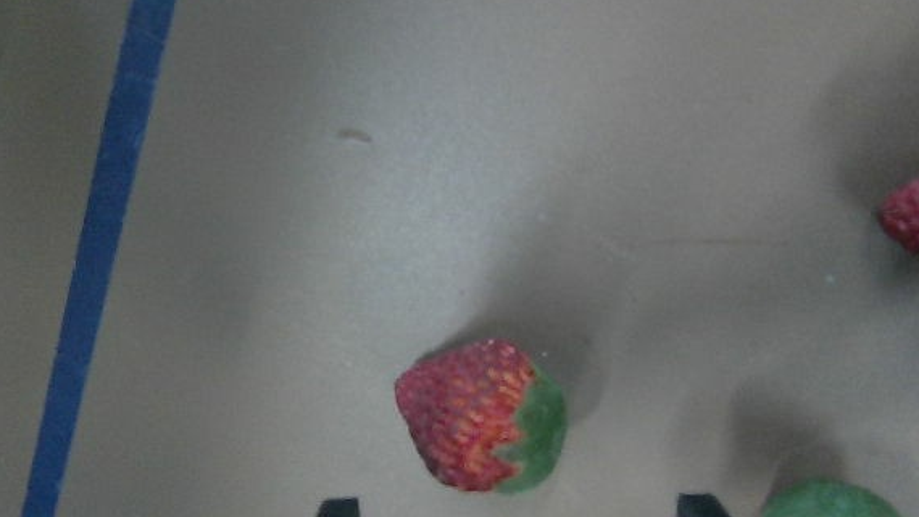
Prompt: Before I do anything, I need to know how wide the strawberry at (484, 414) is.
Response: My estimate is 31 mm.

